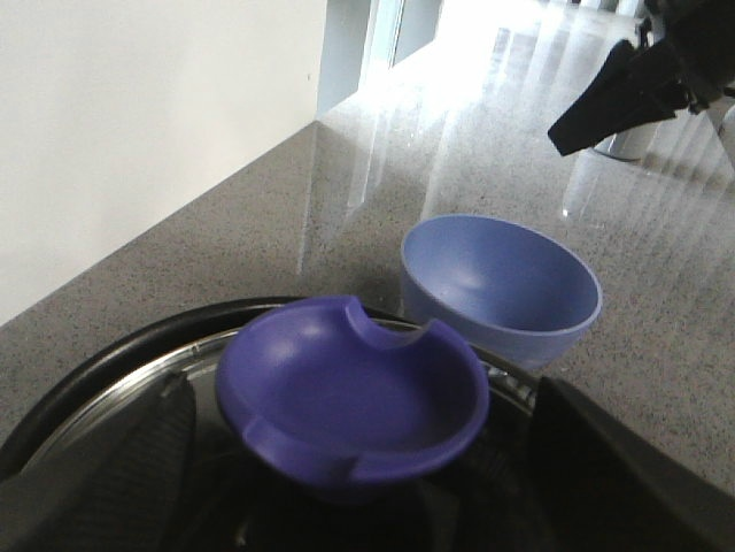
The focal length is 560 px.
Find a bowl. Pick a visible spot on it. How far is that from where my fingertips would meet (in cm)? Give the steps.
Where the fingertips would meet: pixel (366, 414), depth ≈ 11.6 cm
Bowl: pixel (507, 282), depth ≈ 48.9 cm
Forward = object depth − fingertip depth = 48.9 − 11.6 = 37.3 cm
Right of the fingertips ≈ 12.0 cm
Down from the fingertips ≈ -0.8 cm
Total distance = √(forward² + right² + down²) = √(37.3² + 12.0² + (-0.8)²) = 39.2 cm
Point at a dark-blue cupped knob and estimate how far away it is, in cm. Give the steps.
Position in the image: (345, 390)
Opposite edges: (221, 360), (477, 433)
Apparent span = √((477 − 221)² + (433 − 360)²) = 266 px
Real span ≈ 6.0 cm
Depth = focal length × real span / apparent span = 560 × 6.0 / 266 = 12.6 cm
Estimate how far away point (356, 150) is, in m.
0.705
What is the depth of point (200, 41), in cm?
47.9
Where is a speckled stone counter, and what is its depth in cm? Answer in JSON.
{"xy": [240, 219], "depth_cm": 53.0}
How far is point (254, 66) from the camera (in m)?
0.576
